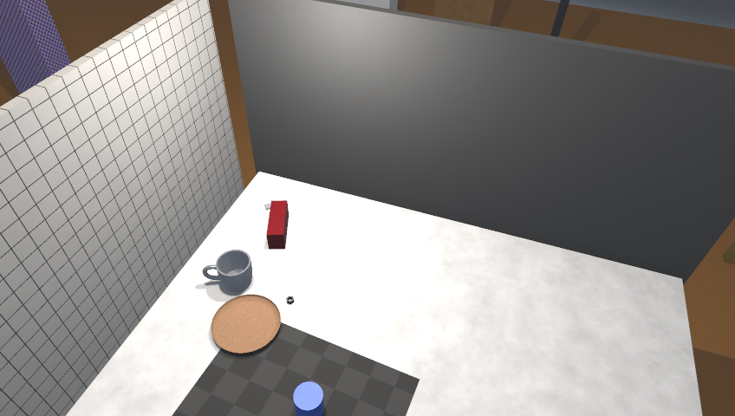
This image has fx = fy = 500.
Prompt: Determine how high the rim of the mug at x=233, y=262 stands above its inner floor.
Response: about 61 millimeters

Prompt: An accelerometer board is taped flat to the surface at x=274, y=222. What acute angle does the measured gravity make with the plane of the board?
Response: about 90°

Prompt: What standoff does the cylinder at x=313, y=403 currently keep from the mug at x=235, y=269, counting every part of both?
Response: about 299 millimeters

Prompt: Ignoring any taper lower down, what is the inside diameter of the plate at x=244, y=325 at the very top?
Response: about 148 millimeters

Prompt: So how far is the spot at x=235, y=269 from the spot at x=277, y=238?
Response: about 125 millimeters

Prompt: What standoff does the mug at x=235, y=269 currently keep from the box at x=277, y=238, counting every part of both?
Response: about 78 millimeters

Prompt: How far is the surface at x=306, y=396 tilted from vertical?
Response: about 90°

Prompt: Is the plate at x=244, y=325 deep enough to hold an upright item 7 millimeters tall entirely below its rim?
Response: yes

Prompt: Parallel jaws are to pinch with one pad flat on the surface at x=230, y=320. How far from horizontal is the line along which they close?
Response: about 90°

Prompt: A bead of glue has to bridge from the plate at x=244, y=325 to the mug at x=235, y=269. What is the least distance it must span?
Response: about 19 millimeters

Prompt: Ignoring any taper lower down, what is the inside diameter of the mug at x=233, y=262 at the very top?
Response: about 71 millimeters

